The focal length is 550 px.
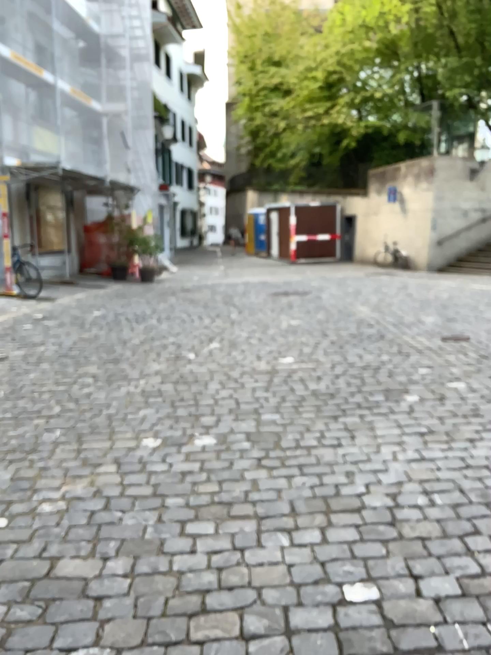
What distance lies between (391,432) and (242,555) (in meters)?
1.53

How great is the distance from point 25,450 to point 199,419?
113 centimetres

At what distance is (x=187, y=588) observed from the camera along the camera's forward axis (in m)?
2.08

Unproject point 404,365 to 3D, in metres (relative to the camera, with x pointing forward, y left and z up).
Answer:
(4.85, -1.39, -0.36)

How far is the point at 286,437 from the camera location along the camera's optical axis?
11.4 feet

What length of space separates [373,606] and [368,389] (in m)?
2.48

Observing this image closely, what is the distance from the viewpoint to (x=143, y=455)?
3277 mm

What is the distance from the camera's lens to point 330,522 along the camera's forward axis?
248 centimetres

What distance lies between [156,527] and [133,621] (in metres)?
0.60

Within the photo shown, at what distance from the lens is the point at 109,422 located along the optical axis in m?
3.86

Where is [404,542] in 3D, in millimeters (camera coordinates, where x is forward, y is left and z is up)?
(2309, -661, -910)

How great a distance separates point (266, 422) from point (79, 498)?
138cm

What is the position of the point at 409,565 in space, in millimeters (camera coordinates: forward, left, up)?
(2158, -638, -940)

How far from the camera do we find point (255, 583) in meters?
2.10

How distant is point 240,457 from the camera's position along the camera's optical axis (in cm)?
320

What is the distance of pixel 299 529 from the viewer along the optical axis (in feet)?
8.00

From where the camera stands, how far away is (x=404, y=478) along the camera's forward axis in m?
2.86
